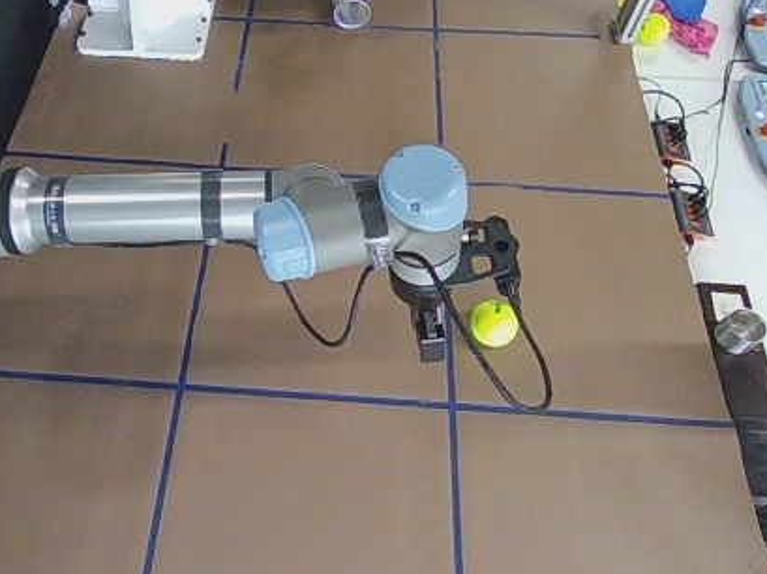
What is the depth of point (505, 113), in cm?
132.8
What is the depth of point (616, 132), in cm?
130.3
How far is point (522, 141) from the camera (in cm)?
129.1
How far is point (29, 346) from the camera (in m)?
1.06
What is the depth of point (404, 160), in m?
0.60
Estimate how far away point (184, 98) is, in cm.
135.0
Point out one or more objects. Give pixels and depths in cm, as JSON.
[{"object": "pink cloth", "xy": [700, 36], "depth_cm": 157.1}, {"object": "silver metal cup", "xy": [737, 331], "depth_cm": 108.0}, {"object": "yellow tennis ball by post", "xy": [655, 27], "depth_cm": 154.4}, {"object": "orange black power strip", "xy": [691, 203], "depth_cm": 128.6}]
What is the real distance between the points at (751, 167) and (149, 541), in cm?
128.9
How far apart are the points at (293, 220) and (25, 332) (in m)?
0.65
